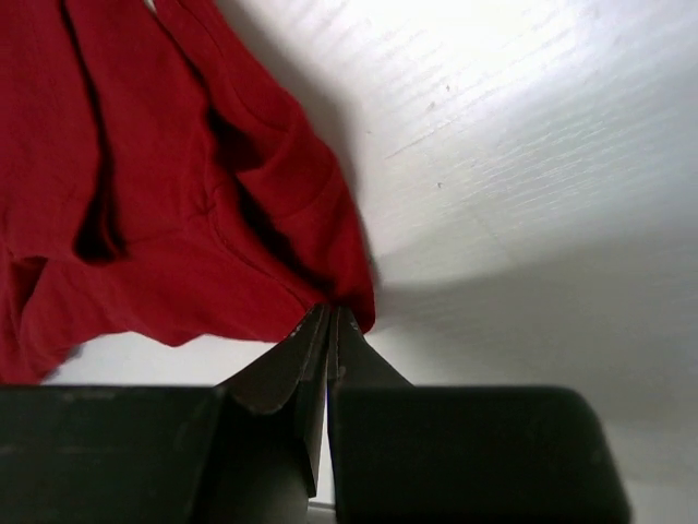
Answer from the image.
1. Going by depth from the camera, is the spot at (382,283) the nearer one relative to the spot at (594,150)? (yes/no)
no
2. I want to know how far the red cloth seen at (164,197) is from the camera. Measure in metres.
I'd estimate 0.173 meters.
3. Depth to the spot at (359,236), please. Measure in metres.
0.143 meters from the camera.
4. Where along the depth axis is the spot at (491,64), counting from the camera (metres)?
0.105 meters from the camera.
